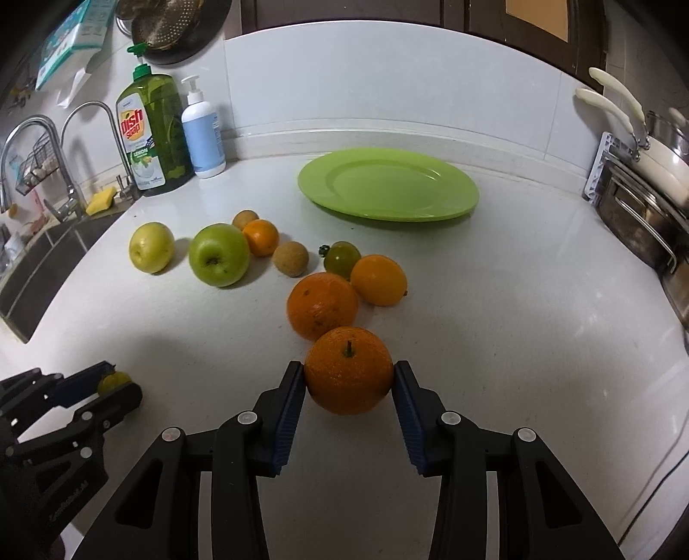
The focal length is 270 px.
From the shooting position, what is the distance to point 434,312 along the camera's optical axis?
0.184 metres

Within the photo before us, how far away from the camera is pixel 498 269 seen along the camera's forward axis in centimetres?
21.7

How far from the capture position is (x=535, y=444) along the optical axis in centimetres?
5.6

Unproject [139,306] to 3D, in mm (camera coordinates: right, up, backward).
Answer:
(-191, -8, -189)

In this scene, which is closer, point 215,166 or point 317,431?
point 317,431

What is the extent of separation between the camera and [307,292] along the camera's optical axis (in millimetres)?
151

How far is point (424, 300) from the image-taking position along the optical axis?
0.192m

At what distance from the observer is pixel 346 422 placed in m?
0.133

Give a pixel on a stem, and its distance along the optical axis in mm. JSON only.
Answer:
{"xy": [349, 352], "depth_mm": 104}

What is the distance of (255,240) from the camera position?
209 mm

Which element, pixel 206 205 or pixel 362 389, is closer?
pixel 362 389

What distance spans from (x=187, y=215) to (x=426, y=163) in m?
0.343

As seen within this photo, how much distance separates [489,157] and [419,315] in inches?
15.24

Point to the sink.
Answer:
(30,276)

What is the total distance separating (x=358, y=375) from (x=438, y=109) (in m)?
0.449

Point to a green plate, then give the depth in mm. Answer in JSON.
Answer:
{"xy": [388, 185], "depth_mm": 310}

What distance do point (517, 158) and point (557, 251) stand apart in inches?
9.70

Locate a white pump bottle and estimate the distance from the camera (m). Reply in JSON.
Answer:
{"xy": [203, 129], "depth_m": 0.313}

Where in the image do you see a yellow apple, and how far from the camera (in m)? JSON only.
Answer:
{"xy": [152, 247], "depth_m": 0.192}

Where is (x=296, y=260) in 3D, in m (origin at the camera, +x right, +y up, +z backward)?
(-0.039, 0.028, -0.196)

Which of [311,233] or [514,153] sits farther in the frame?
[514,153]

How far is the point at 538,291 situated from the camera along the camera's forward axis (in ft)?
0.649

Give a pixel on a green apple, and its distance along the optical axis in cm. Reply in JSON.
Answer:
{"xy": [218, 254], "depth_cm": 17.4}
